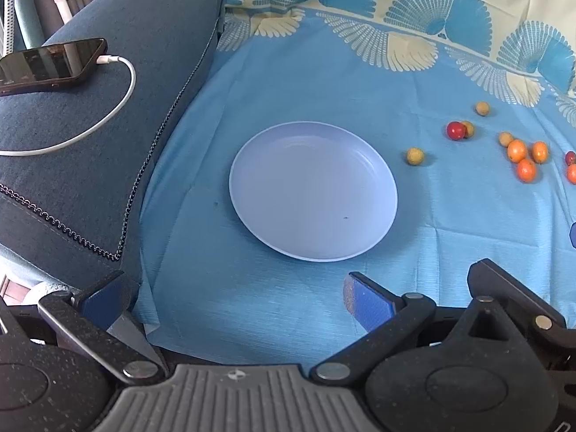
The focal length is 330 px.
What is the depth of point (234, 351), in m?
0.293
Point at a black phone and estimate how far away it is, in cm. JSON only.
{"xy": [56, 66], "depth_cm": 27.9}
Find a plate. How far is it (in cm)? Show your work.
Pixel: (308, 186)
Endpoints: (230, 171), (395, 212)
Apparent size = √((395 − 230)² + (212 − 171)²) = 170 px
Physical size ≈ 19.6 cm
Depth = focal length × physical size ÷ apparent size = 330 × 19.6 ÷ 170 = 38.0 cm
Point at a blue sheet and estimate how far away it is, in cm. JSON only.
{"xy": [220, 297], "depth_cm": 32.1}
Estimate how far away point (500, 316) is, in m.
0.070
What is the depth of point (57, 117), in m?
0.263
